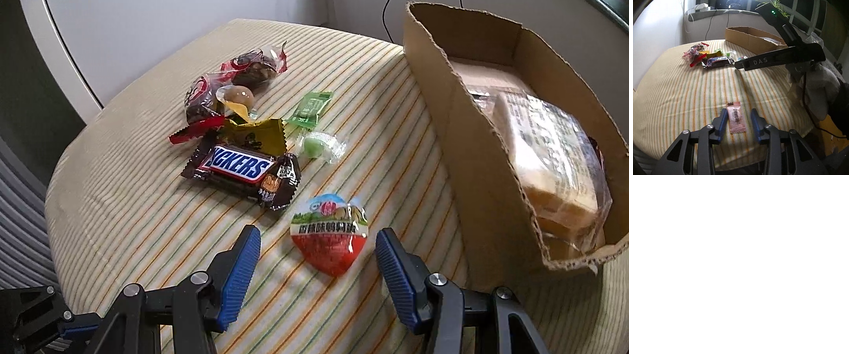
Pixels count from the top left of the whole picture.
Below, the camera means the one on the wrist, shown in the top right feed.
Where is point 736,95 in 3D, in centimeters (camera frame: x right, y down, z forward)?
(-0.6, 1.1, 14.4)

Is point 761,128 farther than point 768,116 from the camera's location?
No

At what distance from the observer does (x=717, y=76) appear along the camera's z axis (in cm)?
17.2

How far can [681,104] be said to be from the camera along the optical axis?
4.63 inches

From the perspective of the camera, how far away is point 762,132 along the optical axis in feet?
0.25

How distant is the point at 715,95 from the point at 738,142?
0.09 metres

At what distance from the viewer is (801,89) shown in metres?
0.12

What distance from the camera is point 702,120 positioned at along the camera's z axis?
10.8 centimetres

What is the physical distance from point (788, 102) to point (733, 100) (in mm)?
111

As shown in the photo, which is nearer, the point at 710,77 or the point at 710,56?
the point at 710,77

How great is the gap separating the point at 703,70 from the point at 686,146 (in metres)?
0.17

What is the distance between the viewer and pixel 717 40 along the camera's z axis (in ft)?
1.09

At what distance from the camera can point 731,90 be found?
151mm

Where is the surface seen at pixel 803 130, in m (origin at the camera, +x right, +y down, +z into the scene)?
(0.121, 0.078, 0.106)

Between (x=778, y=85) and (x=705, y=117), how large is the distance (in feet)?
0.53

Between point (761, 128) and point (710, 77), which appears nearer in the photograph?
point (761, 128)

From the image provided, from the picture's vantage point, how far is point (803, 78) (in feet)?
0.35

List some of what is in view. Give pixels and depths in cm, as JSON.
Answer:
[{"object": "yellow striped cloth", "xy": [687, 94], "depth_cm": 13.3}, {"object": "pink wrapped candy", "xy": [736, 118], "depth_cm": 11.5}]
